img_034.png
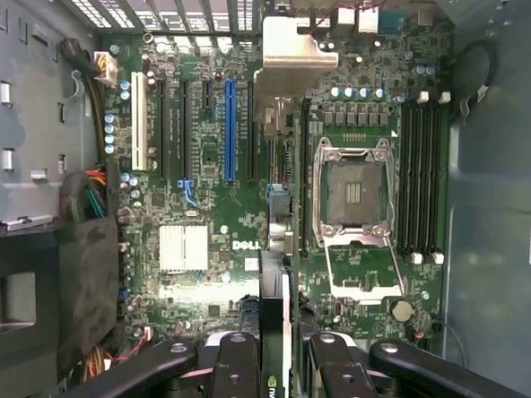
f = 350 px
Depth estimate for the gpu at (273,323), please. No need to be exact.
approx. 5 inches
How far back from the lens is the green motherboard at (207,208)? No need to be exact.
approx. 13 inches
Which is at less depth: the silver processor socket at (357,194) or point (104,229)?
point (104,229)
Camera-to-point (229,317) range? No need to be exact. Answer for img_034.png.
approx. 13 inches
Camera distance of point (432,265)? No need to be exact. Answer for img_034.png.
approx. 14 inches
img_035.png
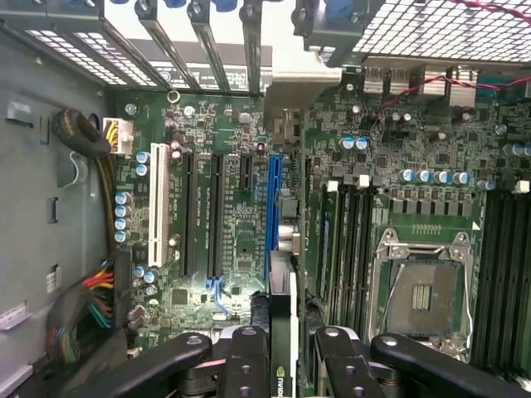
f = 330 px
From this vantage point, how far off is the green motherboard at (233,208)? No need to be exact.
approx. 9 inches
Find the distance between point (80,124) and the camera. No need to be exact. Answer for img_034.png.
approx. 12 inches
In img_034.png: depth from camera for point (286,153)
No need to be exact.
approx. 13 inches
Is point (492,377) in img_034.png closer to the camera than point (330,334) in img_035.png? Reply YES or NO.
NO
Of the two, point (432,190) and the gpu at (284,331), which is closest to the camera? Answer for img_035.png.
the gpu at (284,331)
